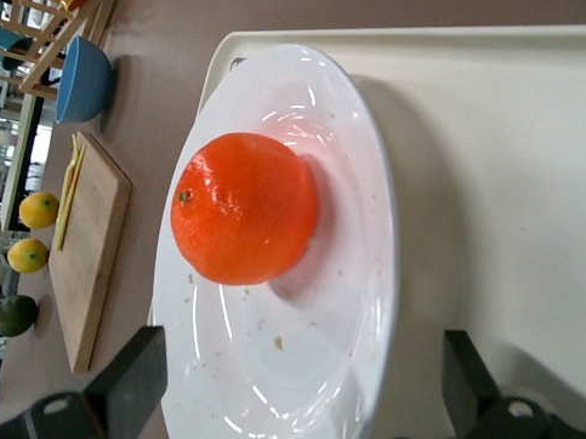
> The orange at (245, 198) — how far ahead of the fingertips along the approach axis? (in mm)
Approximately 11mm.
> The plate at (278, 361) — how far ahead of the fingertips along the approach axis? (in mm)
Approximately 58mm.
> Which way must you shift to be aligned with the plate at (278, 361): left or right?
Left.
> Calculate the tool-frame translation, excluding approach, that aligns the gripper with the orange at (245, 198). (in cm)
2.3cm left / 4.8cm up.
